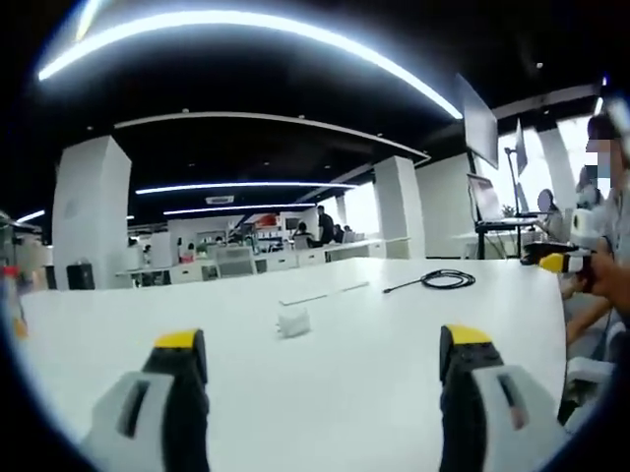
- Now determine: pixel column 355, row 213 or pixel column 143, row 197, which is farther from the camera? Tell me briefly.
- Pixel column 355, row 213 is farther.
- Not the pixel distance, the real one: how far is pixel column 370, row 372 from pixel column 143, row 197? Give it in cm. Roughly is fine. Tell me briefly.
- My estimate is 600 centimeters.
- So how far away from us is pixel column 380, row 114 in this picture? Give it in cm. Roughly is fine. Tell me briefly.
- It's 289 centimeters away.
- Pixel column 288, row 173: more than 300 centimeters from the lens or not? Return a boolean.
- true
